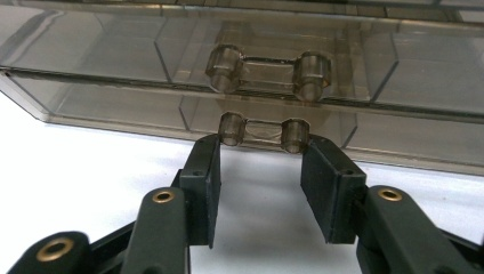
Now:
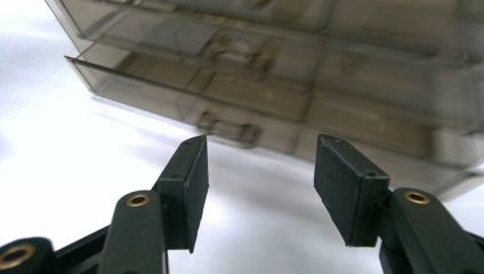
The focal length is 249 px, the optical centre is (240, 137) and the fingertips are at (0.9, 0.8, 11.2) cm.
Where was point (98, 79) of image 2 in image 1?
[53, 94]
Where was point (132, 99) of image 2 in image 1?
[108, 114]
